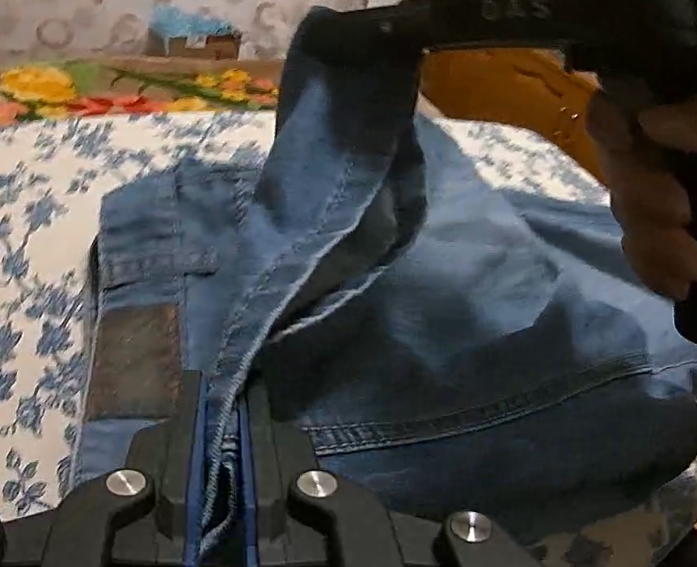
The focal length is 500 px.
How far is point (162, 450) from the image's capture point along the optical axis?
0.274 ft

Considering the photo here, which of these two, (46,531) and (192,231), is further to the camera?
(192,231)

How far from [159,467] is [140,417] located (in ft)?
0.331

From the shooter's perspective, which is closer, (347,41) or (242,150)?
(347,41)

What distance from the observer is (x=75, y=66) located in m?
1.095

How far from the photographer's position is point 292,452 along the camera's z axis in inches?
3.46

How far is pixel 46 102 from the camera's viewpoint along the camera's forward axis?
3.043ft

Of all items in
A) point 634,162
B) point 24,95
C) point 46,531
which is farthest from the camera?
point 24,95

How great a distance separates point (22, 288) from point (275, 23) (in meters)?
2.024

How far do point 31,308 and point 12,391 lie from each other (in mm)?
53

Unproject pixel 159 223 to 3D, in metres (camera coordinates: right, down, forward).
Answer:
(-0.093, -0.030, 0.236)

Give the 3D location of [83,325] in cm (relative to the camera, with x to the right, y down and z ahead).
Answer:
(-12.6, 2.1, 21.7)

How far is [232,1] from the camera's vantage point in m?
1.782

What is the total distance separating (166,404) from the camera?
6.92 inches

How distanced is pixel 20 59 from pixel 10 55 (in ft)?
0.161

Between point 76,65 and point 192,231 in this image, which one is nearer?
point 192,231

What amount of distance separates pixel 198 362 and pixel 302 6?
2103mm

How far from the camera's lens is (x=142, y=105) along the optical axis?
1.024 metres

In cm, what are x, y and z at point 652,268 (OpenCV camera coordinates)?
(11.2, -0.4, 15.7)

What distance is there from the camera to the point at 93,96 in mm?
1002

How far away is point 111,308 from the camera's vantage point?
20.9cm

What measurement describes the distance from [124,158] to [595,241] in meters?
0.371

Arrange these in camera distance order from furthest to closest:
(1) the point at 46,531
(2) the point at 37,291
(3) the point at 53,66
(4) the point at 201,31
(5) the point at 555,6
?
(4) the point at 201,31
(3) the point at 53,66
(2) the point at 37,291
(5) the point at 555,6
(1) the point at 46,531
